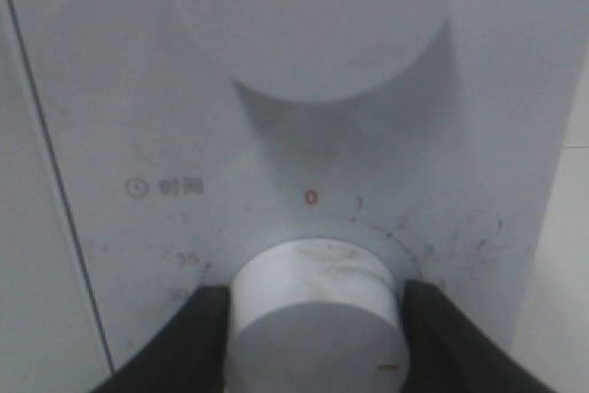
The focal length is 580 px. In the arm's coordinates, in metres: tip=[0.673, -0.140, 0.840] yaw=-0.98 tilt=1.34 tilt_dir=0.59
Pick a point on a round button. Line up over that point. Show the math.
Round button: at (314, 9)
Spot straight below the gripper: (313, 326)
Gap right in the image ≈ -0.002 m
Gap up in the image ≈ -0.007 m (as if seen from straight overhead; perspective puts the point's pixel above the landing spot)
Image right, in the arm's axes = (cos(yaw), sin(yaw)) = (cos(-0.98), sin(-0.98)) = (0.557, -0.830)
Image up, in the arm's axes = (-sin(yaw), cos(yaw)) = (0.830, 0.557)
Move = gap right × image right + gap up × image up = -0.002 × (0.557, -0.830) + (-0.007) × (0.830, 0.557) = (-0.007, -0.002) m
New position = tip + move = (0.673, -0.140) + (-0.007, -0.002) = (0.666, -0.142) m
Length of the move = √((-0.007)² + (-0.002)²) = 0.007 m
Lined up before the move (within 0.02 m)? 0.007 < 0.02, so yes
